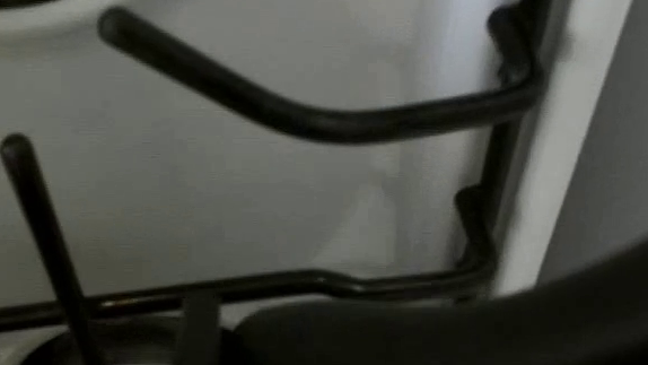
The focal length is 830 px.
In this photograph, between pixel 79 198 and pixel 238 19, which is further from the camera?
pixel 79 198

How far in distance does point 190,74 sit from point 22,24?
0.185ft

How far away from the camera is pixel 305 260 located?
255mm

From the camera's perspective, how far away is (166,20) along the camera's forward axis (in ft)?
0.619

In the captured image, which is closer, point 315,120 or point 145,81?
point 315,120

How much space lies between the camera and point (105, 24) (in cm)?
14.0

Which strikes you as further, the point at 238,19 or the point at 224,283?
the point at 224,283

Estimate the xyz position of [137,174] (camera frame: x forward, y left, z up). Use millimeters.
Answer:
(217, 50, 2)

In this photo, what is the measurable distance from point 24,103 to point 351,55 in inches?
3.13

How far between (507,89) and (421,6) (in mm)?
34

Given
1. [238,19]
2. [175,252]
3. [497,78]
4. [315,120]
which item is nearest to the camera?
[315,120]

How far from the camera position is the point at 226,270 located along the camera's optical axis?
0.252 metres

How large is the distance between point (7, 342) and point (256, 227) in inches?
3.63

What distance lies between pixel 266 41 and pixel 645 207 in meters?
0.155

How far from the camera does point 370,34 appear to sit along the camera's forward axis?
0.202 metres

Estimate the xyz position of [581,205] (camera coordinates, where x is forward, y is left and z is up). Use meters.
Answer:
(0.301, -0.085, -0.008)

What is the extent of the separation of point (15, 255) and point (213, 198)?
6.0 centimetres

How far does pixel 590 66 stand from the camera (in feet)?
0.684

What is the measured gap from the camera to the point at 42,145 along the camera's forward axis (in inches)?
8.02

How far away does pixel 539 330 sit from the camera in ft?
0.298

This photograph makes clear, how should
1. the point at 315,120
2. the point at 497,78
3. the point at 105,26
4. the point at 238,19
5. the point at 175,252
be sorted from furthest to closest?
the point at 175,252
the point at 497,78
the point at 238,19
the point at 315,120
the point at 105,26

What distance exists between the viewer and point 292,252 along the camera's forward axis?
0.252 m

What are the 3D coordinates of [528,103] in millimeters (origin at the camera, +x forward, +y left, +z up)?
(177, -40, 15)
